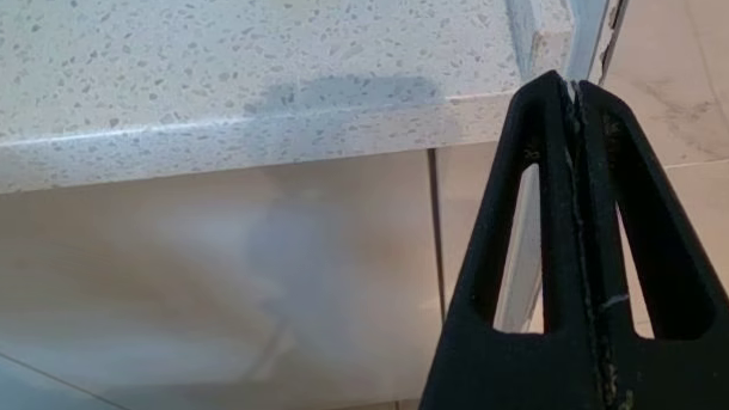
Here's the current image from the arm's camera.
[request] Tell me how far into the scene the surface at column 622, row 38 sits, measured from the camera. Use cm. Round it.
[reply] 24cm or so.
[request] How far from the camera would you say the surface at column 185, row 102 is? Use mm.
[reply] Its depth is about 321mm.
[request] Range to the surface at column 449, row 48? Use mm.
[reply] Roughly 316mm.
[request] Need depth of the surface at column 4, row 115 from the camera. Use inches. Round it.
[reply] It's about 13in away.
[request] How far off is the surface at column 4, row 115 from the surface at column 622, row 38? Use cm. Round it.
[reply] About 24cm.
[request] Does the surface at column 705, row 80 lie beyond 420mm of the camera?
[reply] No.
